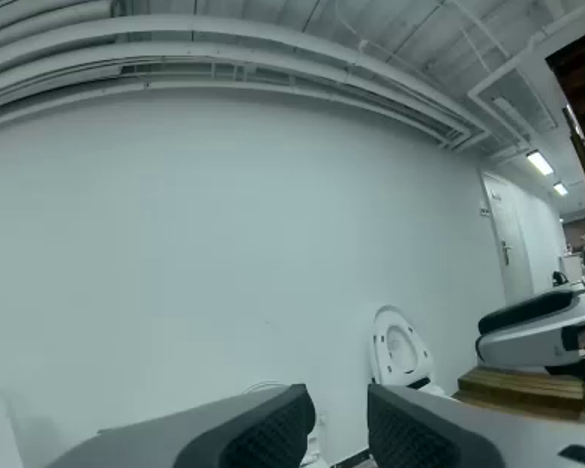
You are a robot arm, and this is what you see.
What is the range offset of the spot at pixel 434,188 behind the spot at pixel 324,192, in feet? 1.6 feet
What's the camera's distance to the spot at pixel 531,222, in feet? 10.1 feet
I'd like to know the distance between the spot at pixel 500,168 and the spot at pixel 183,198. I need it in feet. 15.5 feet
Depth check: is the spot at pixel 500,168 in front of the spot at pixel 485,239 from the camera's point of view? No
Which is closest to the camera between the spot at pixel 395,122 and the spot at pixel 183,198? The spot at pixel 183,198
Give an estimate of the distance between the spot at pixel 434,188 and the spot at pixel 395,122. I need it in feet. 2.6 feet
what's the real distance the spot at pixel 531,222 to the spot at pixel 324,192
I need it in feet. 15.7 feet
